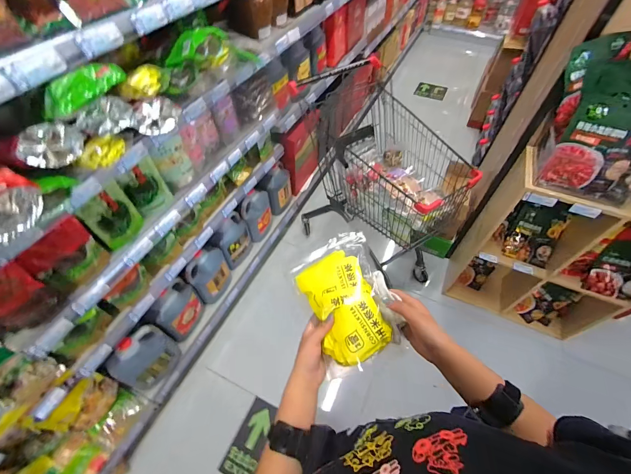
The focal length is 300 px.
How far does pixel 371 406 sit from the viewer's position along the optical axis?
5.191ft

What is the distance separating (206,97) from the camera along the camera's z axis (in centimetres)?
95.4

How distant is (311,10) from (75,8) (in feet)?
3.865

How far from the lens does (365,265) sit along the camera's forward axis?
52.4 centimetres

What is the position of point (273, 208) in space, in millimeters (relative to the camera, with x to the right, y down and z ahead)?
(-252, -169, 1766)

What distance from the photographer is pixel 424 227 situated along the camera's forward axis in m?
1.185

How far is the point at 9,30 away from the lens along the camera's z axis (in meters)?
0.518

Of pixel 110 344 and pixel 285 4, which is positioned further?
pixel 285 4

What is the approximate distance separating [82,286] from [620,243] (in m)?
1.831

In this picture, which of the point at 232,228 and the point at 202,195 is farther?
the point at 232,228

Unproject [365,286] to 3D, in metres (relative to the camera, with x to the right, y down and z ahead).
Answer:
(0.086, 0.085, 0.507)

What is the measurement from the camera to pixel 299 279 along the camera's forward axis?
53.5cm

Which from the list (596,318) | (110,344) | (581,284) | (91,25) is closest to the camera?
(91,25)

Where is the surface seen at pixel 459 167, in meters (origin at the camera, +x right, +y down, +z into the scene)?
(0.591, -0.284, 1.210)

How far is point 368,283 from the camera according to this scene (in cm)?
51.5

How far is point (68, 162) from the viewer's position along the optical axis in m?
0.647

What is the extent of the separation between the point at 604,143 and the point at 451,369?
3.016 ft

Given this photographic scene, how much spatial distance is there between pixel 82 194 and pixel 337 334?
671 millimetres

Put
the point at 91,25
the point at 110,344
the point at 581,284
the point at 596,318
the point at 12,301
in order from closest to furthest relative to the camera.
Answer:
the point at 91,25, the point at 12,301, the point at 110,344, the point at 581,284, the point at 596,318

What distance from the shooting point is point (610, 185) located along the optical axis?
92.2cm

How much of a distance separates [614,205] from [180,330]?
1650mm

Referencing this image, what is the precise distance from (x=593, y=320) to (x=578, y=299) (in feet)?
0.397
